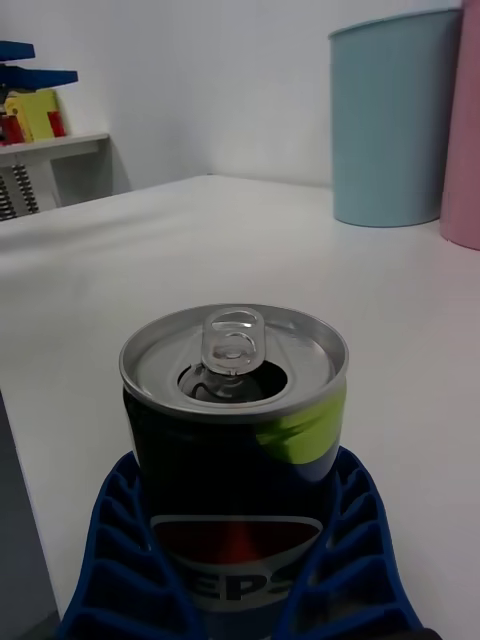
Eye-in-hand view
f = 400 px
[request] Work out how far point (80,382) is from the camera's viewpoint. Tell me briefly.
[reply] That's 0.277m.
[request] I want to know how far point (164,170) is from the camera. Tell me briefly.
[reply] Around 1.272m.
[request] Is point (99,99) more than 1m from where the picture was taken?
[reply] Yes.
